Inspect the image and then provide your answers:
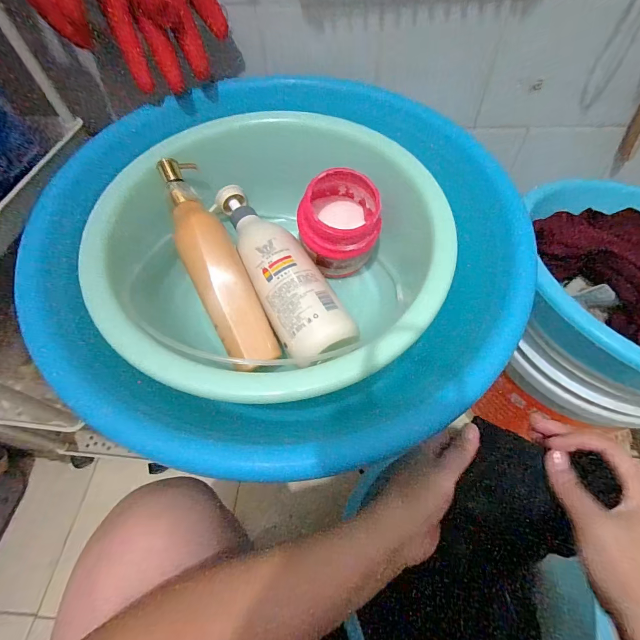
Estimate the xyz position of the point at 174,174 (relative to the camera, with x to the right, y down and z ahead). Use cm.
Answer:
(-16.3, -16.4, 39.4)

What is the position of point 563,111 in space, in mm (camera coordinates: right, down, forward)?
(353, -303, 489)

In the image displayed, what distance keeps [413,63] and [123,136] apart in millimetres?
373

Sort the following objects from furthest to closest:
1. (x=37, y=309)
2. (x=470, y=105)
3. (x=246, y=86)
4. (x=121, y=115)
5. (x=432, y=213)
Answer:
(x=470, y=105), (x=246, y=86), (x=121, y=115), (x=432, y=213), (x=37, y=309)

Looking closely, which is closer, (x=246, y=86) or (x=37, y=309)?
(x=37, y=309)

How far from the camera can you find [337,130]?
425 mm

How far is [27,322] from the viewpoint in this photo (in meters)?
0.274

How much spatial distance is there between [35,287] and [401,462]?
13.83 inches

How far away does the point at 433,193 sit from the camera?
368 mm

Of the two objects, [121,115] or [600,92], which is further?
[600,92]

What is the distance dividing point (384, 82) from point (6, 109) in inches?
17.71

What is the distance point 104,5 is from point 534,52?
49.1cm

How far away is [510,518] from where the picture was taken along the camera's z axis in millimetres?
496

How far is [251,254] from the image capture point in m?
0.393

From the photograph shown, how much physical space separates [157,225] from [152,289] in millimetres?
87

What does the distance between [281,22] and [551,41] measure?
33.6cm

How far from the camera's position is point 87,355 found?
276mm

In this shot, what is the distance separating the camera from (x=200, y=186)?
1.494 ft

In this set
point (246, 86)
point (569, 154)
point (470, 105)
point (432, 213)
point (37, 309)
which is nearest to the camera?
point (37, 309)

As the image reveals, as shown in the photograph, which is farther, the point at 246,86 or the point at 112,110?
the point at 246,86

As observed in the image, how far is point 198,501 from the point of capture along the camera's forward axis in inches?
13.11

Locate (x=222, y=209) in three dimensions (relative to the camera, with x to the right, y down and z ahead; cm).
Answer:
(-13.1, -15.0, 47.2)

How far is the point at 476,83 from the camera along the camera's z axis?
46.2 centimetres
